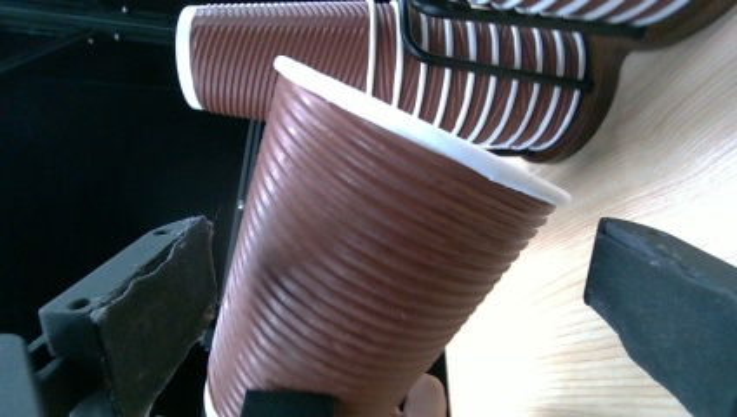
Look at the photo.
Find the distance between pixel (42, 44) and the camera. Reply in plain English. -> Seen from the camera, pixel (42, 44) lies at a depth of 122.8 centimetres.
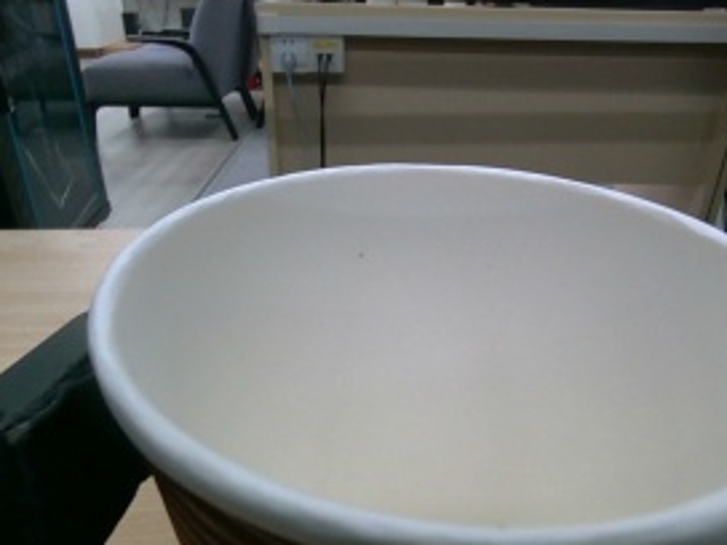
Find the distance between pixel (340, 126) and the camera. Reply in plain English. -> Seen from the camera, pixel (340, 126) lies at a depth of 148.6 centimetres.
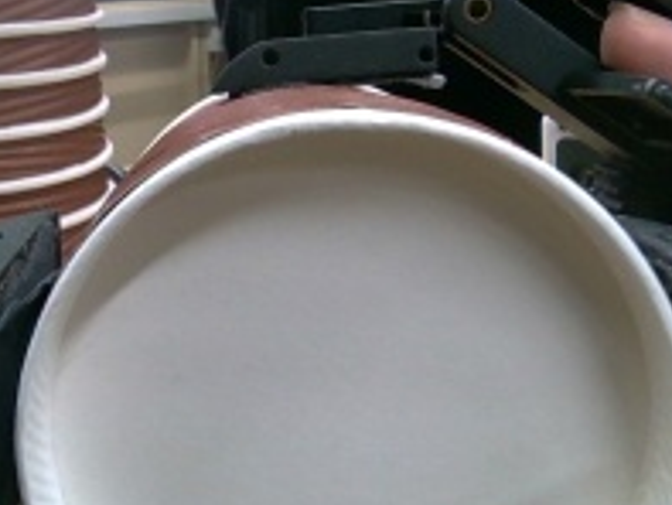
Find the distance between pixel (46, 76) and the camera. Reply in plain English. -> Seen from the camera, pixel (46, 76) lies at a depth of 21.2 centimetres.
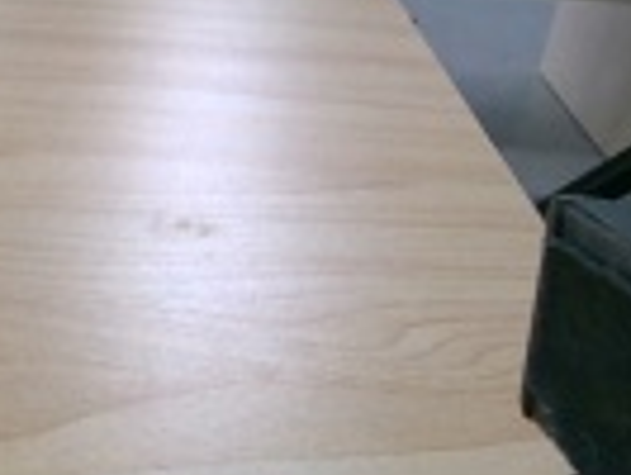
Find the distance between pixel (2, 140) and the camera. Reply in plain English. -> Seen from the camera, pixel (2, 140) lies at a depth of 29.3 centimetres.
